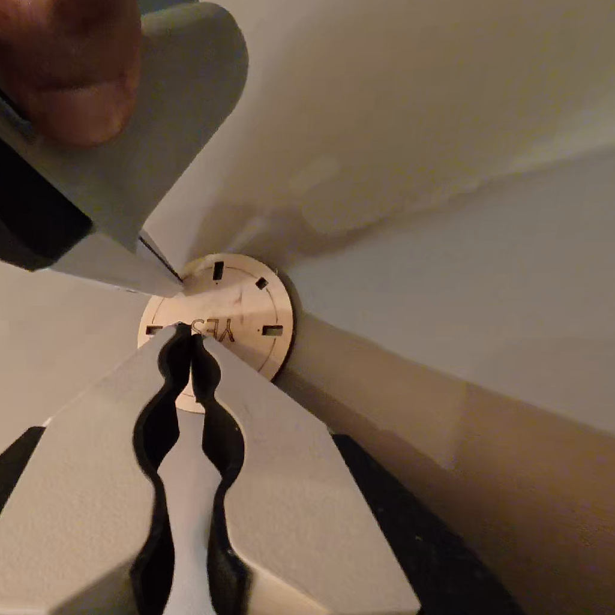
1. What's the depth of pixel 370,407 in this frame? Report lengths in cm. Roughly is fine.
14 centimetres
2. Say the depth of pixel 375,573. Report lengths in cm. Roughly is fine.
7 centimetres
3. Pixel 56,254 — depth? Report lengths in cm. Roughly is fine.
9 centimetres
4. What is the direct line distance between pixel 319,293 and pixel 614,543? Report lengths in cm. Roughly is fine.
9 centimetres
